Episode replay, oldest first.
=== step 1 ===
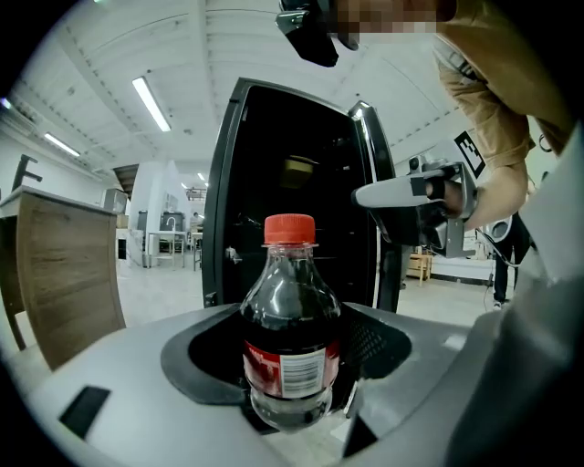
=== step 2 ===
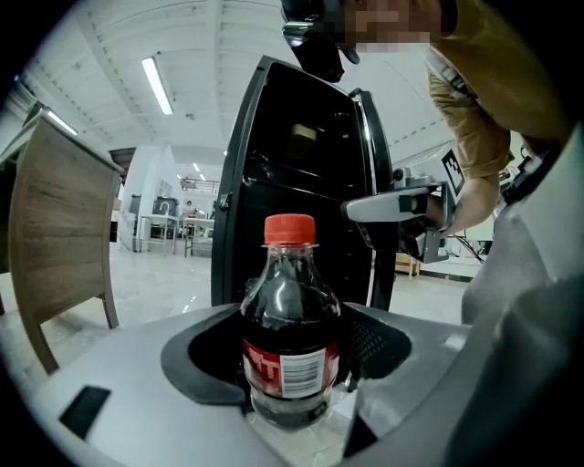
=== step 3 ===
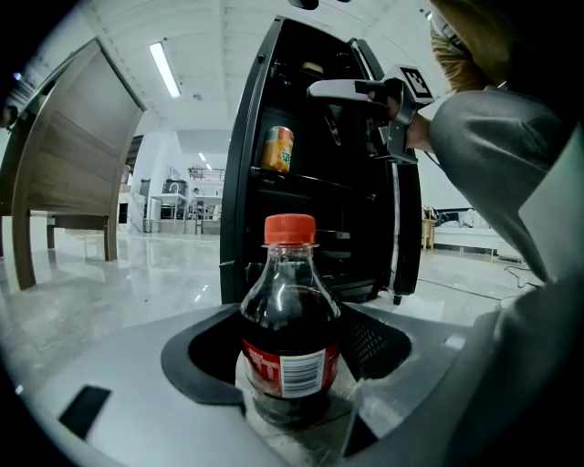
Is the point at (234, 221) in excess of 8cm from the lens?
yes
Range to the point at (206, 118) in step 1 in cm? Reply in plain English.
Roughly 195.5cm.
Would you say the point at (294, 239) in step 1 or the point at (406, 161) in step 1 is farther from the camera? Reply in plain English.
The more distant is the point at (406, 161) in step 1.
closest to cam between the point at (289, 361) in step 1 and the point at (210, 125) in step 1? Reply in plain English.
The point at (289, 361) in step 1.
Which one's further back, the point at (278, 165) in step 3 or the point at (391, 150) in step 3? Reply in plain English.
The more distant is the point at (278, 165) in step 3.
